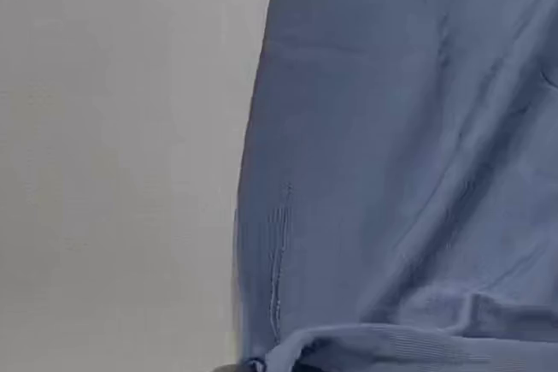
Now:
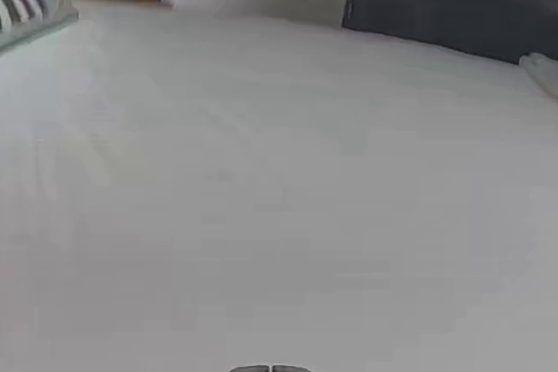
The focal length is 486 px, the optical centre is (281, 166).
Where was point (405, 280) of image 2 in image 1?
out of view
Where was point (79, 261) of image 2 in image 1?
out of view
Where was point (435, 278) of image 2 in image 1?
out of view
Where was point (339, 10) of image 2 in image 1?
out of view
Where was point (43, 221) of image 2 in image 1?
out of view
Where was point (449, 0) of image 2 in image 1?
out of view
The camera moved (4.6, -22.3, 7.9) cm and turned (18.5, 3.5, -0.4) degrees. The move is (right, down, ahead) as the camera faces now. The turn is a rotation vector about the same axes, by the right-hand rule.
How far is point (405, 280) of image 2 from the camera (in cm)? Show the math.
In image 1: out of view, so can't triangulate
Depth by eye ≈ 43.0 cm
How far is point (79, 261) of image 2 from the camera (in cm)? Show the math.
In image 1: out of view, so can't triangulate
Depth by eye ≈ 39.1 cm
